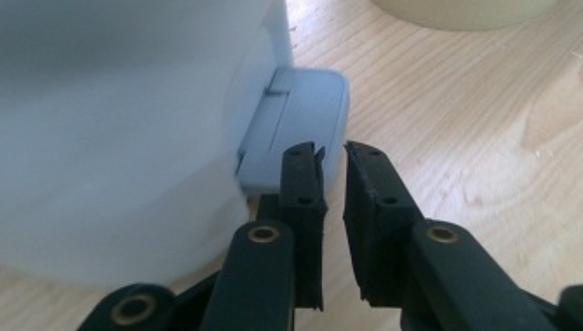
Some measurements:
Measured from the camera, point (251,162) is 0.152 meters away.
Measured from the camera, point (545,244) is 0.155 meters away.
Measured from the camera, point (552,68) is 0.205 meters away.
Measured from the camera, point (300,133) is 0.161 meters away.
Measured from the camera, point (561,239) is 0.155 meters away.
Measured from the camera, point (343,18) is 0.252 meters away.
